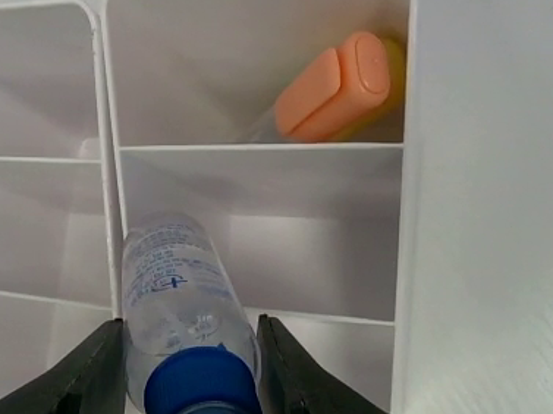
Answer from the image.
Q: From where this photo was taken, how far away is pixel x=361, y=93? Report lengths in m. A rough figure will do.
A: roughly 0.17 meters
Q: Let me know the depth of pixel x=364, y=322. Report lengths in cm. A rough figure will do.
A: roughly 18 centimeters
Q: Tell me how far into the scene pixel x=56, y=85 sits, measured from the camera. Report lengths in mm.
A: roughly 245 millimeters
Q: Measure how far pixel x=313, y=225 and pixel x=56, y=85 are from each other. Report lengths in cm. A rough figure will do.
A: roughly 13 centimeters
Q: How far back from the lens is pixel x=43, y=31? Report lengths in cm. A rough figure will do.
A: roughly 21 centimeters
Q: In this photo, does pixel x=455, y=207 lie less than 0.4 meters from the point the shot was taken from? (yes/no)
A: yes
